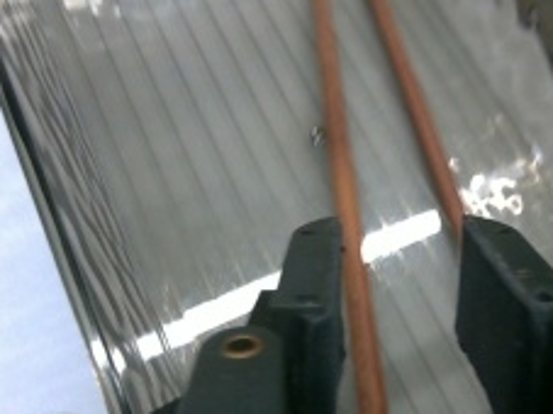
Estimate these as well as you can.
Prompt: Estimate depth: the spot at pixel (x=515, y=135). (in millimeters) Number only.
Response: 196

Prompt: In this photo, does the spot at pixel (x=215, y=293) lie less than 70 mm from the point the shot was taken from?
Response: no

Prompt: Is the spot at pixel (x=137, y=359) nearer than 70 mm to the camera or not?
Response: no

Prompt: What is the true 3D distance from the spot at pixel (x=515, y=135) to the spot at pixel (x=215, y=293) (millimeters)? Number only.
Response: 127

Prompt: Give me the range from the camera to the spot at pixel (x=191, y=135). (in millimeters) Number only.
Response: 196

Prompt: Please report the distance between the lens and the spot at pixel (x=449, y=171). (in millimeters) Number only.
Response: 186

